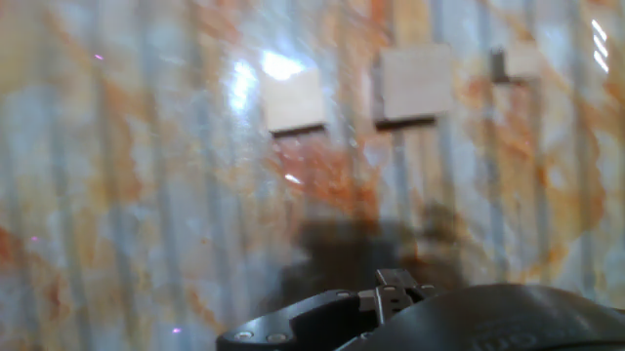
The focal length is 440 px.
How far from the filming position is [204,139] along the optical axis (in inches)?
16.31

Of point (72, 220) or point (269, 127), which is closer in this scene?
point (269, 127)

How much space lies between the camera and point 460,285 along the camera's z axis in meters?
0.441

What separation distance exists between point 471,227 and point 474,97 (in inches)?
4.99

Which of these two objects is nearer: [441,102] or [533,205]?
[441,102]

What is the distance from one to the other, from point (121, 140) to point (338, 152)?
0.202 metres

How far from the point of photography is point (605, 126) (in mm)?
436

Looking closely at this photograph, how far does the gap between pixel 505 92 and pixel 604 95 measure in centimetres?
10.0

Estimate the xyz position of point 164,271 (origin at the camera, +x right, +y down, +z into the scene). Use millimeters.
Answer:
(-146, 89, 420)

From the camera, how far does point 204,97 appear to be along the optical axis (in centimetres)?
41.2

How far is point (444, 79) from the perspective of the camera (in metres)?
0.362

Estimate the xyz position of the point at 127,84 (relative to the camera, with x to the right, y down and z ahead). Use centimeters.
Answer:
(-17.6, -8.6, 40.8)

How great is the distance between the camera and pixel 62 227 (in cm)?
41.2

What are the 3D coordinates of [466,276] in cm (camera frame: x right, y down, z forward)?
(14.7, 9.9, 44.0)

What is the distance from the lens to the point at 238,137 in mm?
416

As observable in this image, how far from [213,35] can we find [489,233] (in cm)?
32.7

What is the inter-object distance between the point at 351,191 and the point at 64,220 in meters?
0.268

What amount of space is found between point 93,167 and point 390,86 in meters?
0.279

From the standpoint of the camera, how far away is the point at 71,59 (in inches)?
15.91

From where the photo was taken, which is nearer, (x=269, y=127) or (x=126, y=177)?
(x=269, y=127)

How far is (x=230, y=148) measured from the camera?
416 millimetres
